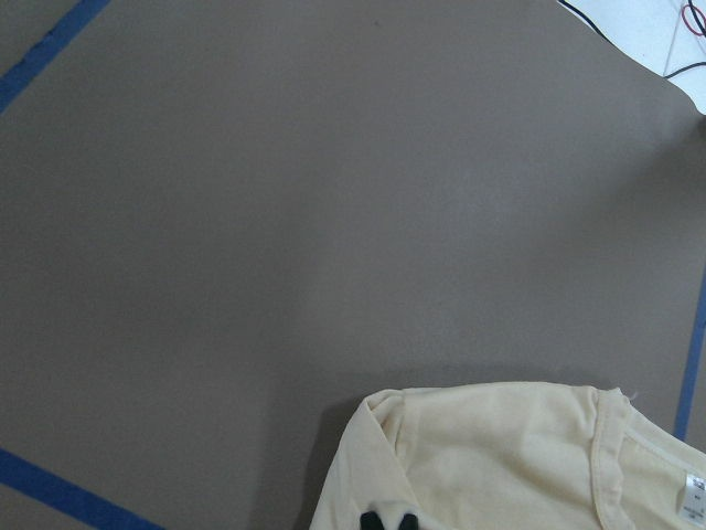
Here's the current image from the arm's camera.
Tell me which of the spot at pixel 639,285 and the spot at pixel 141,203 sits nearer to the lens.
A) the spot at pixel 639,285
B) the spot at pixel 141,203
=> B
Which has the lower depth value, the spot at pixel 630,193 or the spot at pixel 73,463?
A) the spot at pixel 73,463
B) the spot at pixel 630,193
=> A
Quick check: how far is the spot at pixel 630,193 from the spot at pixel 8,396?
A) 19 centimetres
B) 36 centimetres
=> B
From where the camera stands, is the spot at pixel 8,396 or the spot at pixel 394,85 closer?
A) the spot at pixel 394,85
B) the spot at pixel 8,396
=> B
i need the depth for the spot at pixel 506,213
A) 43 centimetres
B) 30 centimetres
=> B
How far is the spot at pixel 639,285 located from the spot at pixel 73,463?
A) 32 centimetres
B) 20 centimetres
=> A
